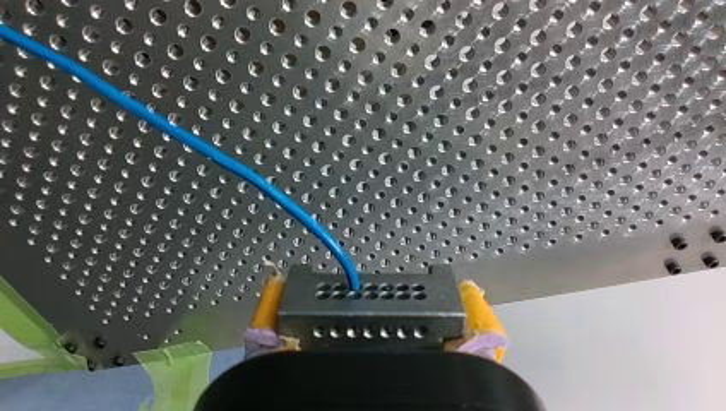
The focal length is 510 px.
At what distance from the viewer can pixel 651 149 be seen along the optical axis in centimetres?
34.8

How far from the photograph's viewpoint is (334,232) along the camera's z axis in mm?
389

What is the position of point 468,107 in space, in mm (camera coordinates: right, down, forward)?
(64, -70, 321)

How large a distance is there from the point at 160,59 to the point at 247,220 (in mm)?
131

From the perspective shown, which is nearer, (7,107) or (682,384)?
(7,107)

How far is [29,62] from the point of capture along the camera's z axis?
11.53 inches

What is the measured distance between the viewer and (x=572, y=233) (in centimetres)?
39.8

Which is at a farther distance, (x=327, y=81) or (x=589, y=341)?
(x=589, y=341)

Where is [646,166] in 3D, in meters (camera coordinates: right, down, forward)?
(0.194, -0.037, 0.357)

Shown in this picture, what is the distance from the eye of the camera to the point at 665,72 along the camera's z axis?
31.0 centimetres

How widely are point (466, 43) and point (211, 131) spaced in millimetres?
164

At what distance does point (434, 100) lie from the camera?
31.7 centimetres

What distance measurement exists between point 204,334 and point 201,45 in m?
0.276

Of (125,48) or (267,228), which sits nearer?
(125,48)

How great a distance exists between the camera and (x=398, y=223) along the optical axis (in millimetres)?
388

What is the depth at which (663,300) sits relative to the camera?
591 millimetres

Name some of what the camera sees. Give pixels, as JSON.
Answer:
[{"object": "blue cable", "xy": [197, 146]}, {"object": "connector", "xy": [372, 300]}]

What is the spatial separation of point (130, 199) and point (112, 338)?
175 mm
